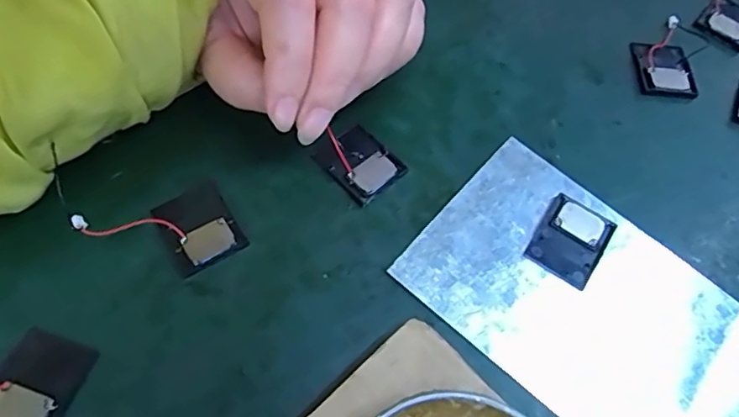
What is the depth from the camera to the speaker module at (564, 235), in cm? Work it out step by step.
Edge pixels: (589, 208), (552, 273)
Actual size parallel to the image plane ≈ 2.8 cm
Size in pixels = √((589 - 552)² + (273 - 208)²) = 75 px
Focal length ≈ 570 px
Distance = focal length · actual size / size in pixels = 570 · 2.8 / 75 = 21.3 cm
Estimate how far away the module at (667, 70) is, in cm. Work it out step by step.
Edge pixels: (629, 44), (697, 96)
Actual size parallel to the image plane ≈ 3.9 cm
Size in pixels = √((697 - 629)² + (96 - 44)²) = 86 px
Distance = focal length · actual size / size in pixels = 570 · 3.9 / 86 = 25.8 cm
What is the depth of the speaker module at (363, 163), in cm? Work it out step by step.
Edge pixels: (324, 136), (381, 192)
Actual size parallel to the image plane ≈ 3.1 cm
Size in pixels = √((381 - 324)² + (192 - 136)²) = 80 px
Distance = focal length · actual size / size in pixels = 570 · 3.1 / 80 = 22.1 cm
